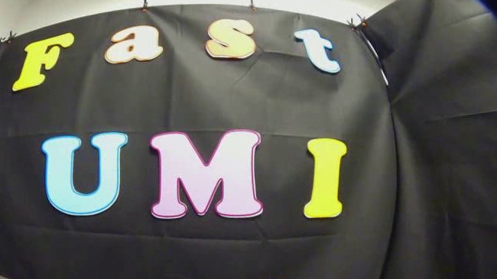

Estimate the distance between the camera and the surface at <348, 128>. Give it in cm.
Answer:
90.5
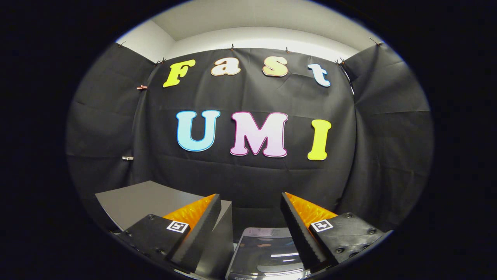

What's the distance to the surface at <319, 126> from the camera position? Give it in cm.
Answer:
76.0
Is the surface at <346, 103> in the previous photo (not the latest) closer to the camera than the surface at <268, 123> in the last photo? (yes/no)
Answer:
no
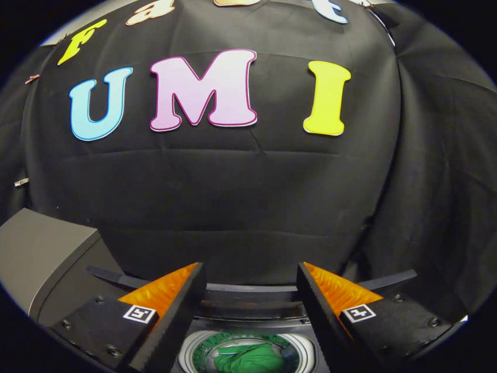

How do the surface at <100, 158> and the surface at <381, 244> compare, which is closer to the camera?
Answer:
surface at <100, 158>
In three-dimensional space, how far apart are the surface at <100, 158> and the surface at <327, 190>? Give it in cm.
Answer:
92.4
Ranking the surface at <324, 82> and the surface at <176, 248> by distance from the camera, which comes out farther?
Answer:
surface at <176, 248>
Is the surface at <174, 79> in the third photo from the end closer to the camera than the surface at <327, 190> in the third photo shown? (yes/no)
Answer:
no
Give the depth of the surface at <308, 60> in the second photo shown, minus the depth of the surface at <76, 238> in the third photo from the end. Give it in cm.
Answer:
13.6
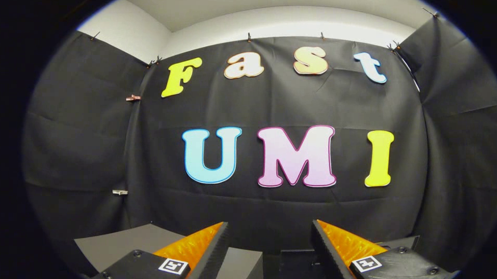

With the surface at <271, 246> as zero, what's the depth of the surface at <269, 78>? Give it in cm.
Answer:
16.8
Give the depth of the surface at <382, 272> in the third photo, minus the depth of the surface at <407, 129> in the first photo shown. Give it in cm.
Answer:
-22.1
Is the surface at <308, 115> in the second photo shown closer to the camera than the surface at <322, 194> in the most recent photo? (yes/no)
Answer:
no
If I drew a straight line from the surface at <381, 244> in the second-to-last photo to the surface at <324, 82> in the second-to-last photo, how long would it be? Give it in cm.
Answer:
83.6
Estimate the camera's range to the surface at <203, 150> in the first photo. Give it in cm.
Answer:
77.9
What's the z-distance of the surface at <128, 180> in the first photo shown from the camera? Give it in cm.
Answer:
70.7
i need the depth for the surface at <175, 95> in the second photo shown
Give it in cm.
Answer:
79.2
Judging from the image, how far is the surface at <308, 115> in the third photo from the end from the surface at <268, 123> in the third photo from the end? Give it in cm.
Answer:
28.6
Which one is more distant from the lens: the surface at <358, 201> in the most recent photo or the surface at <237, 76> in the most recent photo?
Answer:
surface at <237, 76> in the most recent photo
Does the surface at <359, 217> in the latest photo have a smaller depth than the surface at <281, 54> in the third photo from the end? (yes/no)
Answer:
yes
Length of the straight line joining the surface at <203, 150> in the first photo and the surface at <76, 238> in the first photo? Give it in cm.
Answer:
56.3
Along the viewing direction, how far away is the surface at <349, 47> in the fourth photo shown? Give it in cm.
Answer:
74.2
